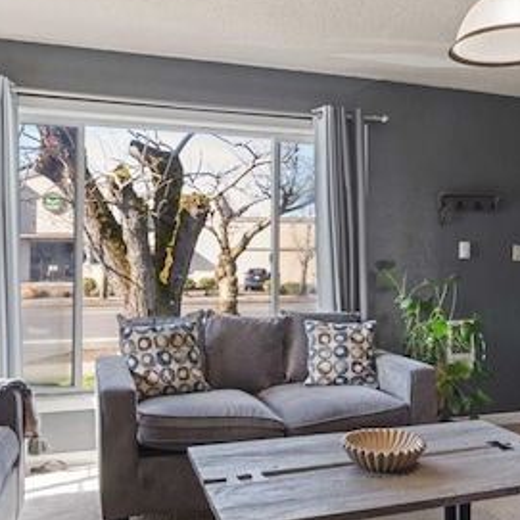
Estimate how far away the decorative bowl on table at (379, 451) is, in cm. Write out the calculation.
Endpoints: (343, 447), (426, 447)
Real size ≈ 28.3 cm
Size in the image = 426 - 343 = 83 px
Focal length ≈ 630 px
Distance = focal length × real size / size in the image = 630 × 28.3 / 83 = 214.8 cm
